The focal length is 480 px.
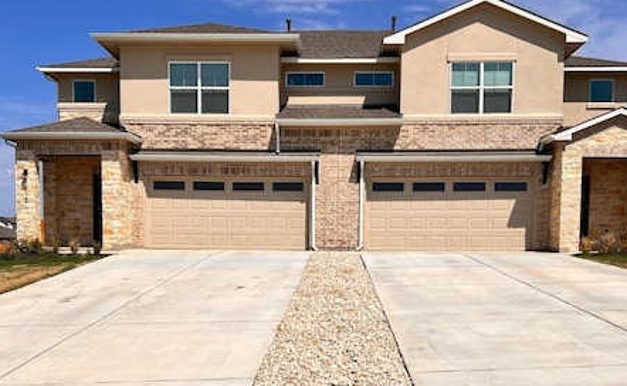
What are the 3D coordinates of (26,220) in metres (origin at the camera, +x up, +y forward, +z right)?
(-0.88, 15.93, -8.93)

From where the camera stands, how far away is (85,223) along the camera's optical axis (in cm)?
1776

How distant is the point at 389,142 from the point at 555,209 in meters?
5.82

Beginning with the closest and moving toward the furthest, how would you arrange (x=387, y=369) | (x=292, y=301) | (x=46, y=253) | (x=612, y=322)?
1. (x=387, y=369)
2. (x=612, y=322)
3. (x=292, y=301)
4. (x=46, y=253)

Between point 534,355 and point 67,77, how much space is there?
1839cm

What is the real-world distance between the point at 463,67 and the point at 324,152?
18.3 feet

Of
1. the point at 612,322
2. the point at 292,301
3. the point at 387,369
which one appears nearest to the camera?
the point at 387,369

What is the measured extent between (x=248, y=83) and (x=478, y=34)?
8.00m

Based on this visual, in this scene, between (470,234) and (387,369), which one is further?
(470,234)

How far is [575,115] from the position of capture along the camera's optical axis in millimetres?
16897

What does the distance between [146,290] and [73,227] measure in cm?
938

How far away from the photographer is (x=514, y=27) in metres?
15.8

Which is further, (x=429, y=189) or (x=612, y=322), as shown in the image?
(x=429, y=189)

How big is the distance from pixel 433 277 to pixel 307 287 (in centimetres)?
297

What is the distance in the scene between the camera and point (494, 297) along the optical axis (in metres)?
8.56

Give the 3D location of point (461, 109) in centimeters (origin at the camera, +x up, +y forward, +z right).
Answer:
(283, 1599, 507)

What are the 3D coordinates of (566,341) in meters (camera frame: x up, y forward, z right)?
(-1.94, 5.96, 3.32)

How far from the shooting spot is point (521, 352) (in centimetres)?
563

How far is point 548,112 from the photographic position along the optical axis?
15524mm

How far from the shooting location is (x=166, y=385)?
5110 millimetres

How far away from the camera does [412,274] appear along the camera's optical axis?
11.2 meters

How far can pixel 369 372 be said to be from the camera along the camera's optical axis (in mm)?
5174

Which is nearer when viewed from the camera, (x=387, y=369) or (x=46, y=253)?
(x=387, y=369)
